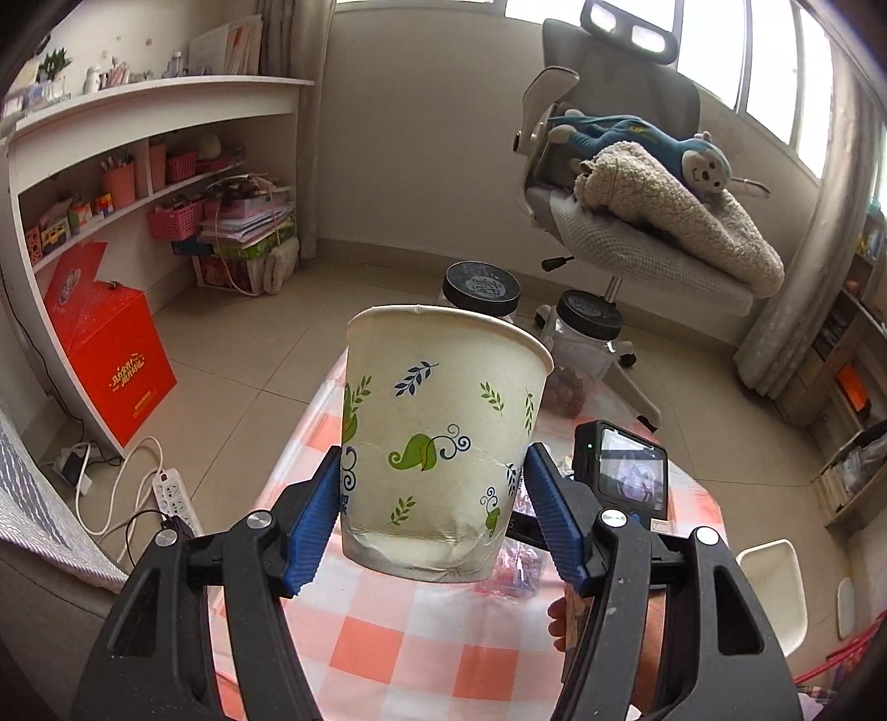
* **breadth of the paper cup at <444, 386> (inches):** 2.3
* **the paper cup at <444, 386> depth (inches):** 3.8
